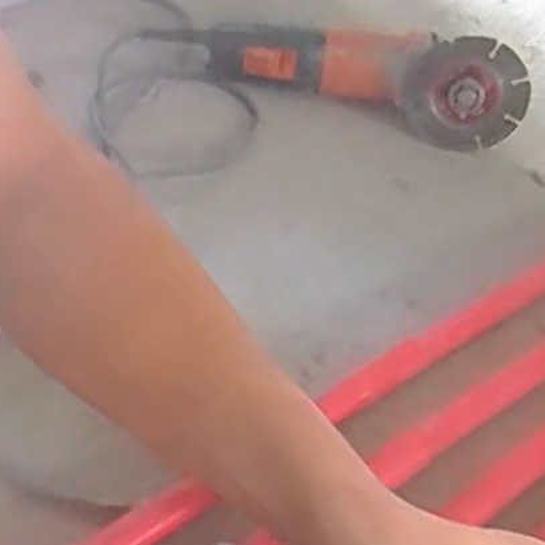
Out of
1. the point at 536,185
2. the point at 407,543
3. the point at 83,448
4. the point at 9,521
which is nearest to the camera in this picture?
the point at 407,543

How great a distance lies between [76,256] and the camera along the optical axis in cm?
35.5

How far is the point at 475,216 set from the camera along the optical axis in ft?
2.17

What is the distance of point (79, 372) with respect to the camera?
0.36m

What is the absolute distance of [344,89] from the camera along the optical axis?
2.416ft

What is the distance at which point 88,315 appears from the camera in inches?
14.04

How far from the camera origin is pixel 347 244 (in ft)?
2.10

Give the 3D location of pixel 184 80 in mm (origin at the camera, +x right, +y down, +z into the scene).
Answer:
(-83, -180, 760)

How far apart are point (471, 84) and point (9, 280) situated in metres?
0.47

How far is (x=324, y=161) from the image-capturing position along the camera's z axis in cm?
70.3

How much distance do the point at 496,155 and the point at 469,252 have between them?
0.12 m

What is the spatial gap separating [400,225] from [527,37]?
35.5 centimetres

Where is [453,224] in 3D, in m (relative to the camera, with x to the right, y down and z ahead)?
(0.142, -0.039, 0.658)

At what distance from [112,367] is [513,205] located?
42.4 cm

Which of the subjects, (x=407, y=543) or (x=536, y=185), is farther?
(x=536, y=185)

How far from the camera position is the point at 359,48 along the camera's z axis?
726 mm

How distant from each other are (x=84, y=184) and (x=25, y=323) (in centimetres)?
6.8

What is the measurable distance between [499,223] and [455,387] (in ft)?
0.56

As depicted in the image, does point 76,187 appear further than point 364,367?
No

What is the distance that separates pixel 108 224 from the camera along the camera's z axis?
0.36 m

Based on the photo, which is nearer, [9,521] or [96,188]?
[96,188]

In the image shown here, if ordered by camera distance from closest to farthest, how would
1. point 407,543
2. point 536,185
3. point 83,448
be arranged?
point 407,543 < point 83,448 < point 536,185

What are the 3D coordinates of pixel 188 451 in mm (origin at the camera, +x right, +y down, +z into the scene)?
(-36, 75, 351)
